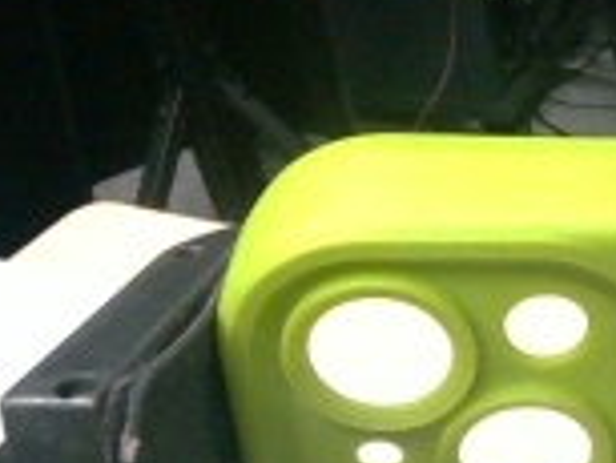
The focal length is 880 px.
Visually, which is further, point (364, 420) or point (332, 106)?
point (332, 106)

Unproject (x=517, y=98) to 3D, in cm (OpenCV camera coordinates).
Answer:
(43.0, -27.6, 176.1)

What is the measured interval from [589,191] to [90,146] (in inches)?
61.46

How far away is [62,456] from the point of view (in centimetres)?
7.2

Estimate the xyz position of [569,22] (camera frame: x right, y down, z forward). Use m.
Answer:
(0.598, -0.485, 1.935)

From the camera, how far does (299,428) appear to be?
0.084 metres

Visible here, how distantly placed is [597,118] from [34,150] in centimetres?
106.4

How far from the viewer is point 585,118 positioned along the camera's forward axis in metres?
1.788

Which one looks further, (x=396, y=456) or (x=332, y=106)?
(x=332, y=106)

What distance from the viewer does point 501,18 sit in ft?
5.533

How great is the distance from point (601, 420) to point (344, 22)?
142.5cm

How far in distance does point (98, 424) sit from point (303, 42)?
1450mm

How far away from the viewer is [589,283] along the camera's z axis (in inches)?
2.79

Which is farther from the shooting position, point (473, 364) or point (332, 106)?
point (332, 106)

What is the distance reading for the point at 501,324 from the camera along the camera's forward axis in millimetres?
75

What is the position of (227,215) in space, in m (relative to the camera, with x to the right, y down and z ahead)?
(-0.143, -0.032, 1.771)

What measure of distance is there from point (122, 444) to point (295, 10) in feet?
4.685

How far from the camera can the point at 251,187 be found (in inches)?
68.55

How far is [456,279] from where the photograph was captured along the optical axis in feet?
0.243

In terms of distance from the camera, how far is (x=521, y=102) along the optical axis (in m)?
1.773
